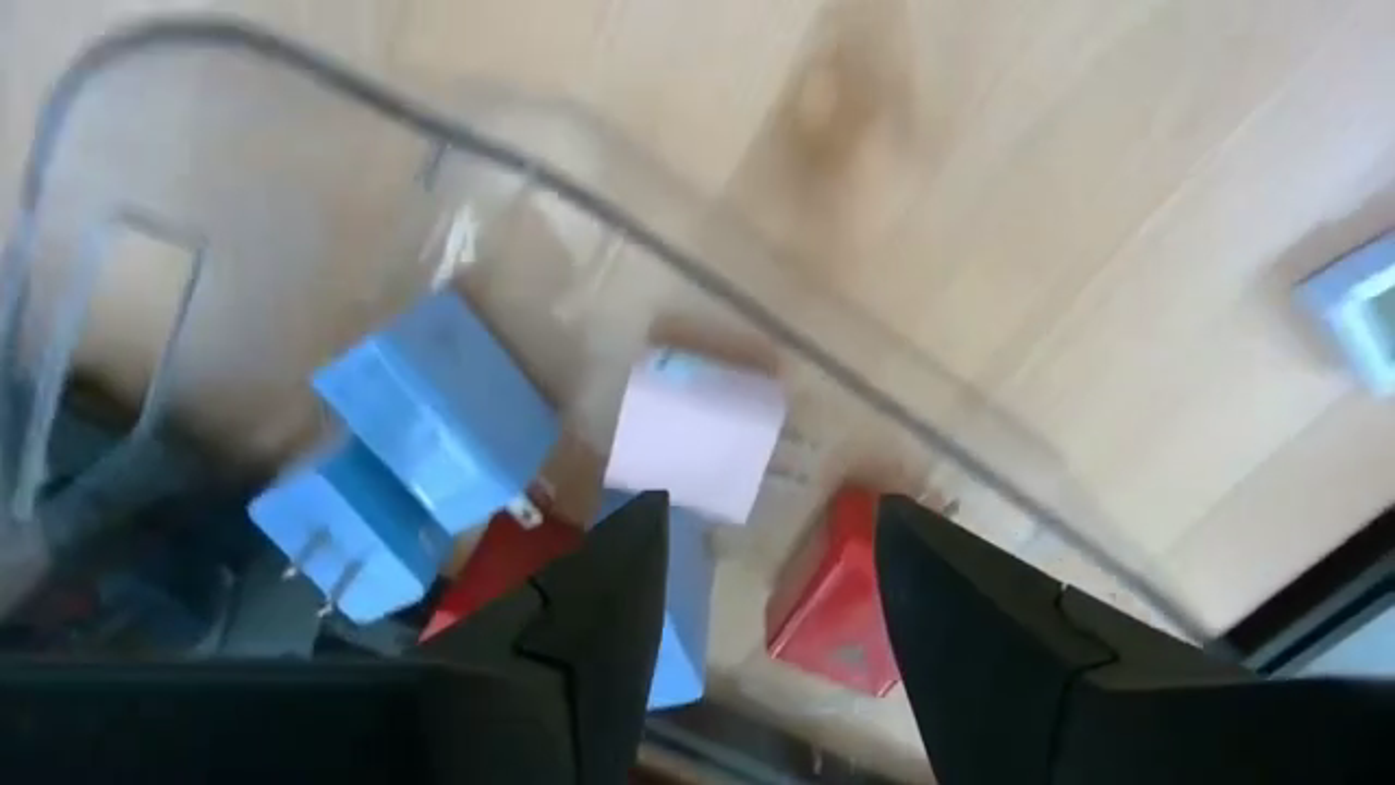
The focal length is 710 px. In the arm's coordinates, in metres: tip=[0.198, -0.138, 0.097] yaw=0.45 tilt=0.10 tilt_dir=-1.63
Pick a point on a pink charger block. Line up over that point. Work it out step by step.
Pink charger block: pixel (705, 406)
Going straight down, the gripper lands at: (757, 311)
Gap right in the image ≈ -0.014 m
Gap up in the image ≈ -0.019 m
Image right, in the arm's axes = (cos(yaw), sin(yaw)) = (cos(0.45), sin(0.45)) = (0.900, 0.435)
Image up, in the arm's axes = (-sin(yaw), cos(yaw)) = (-0.435, 0.900)
Move = gap right × image right + gap up × image up = -0.014 × (0.900, 0.435) + (-0.019) × (-0.435, 0.900) = (-0.004, -0.023) m
New position = tip + move = (0.198, -0.138) + (-0.004, -0.023) = (0.194, -0.161) m
Length of the move = √((-0.004)² + (-0.023)²) = 0.023 m
Already lined up (within 0.02 m)? 0.023 ≥ 0.02, so no
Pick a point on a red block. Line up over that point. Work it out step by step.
Red block: pixel (825, 624)
Going straight down, the gripper lands at: (757, 311)
Gap right in the image ≈ 0.024 m
Gap up in the image ≈ -0.094 m
Image right, in the arm's axes = (cos(yaw), sin(yaw)) = (cos(0.45), sin(0.45)) = (0.900, 0.435)
Image up, in the arm's axes = (-sin(yaw), cos(yaw)) = (-0.435, 0.900)
Move = gap right × image right + gap up × image up = 0.024 × (0.900, 0.435) + (-0.094) × (-0.435, 0.900) = (0.062, -0.074) m
New position = tip + move = (0.198, -0.138) + (0.062, -0.074) = (0.260, -0.212) m
Length of the move = √(0.062² + (-0.074)²) = 0.097 m
Already lined up (within 0.02 m)? 0.097 ≥ 0.02, so no
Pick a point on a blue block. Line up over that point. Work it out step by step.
Blue block: pixel (428, 391)
Going straight down, the gripper lands at: (757, 311)
Gap right in the image ≈ -0.083 m
Gap up in the image ≈ -0.008 m
Image right, in the arm's axes = (cos(yaw), sin(yaw)) = (cos(0.45), sin(0.45)) = (0.900, 0.435)
Image up, in the arm's axes = (-sin(yaw), cos(yaw)) = (-0.435, 0.900)
Move = gap right × image right + gap up × image up = -0.083 × (0.900, 0.435) + (-0.008) × (-0.435, 0.900) = (-0.071, -0.043) m
New position = tip + move = (0.198, -0.138) + (-0.071, -0.043) = (0.127, -0.181) m
Length of the move = √((-0.071)² + (-0.043)²) = 0.083 m
Already lined up (within 0.02 m)? 0.083 ≥ 0.02, so no
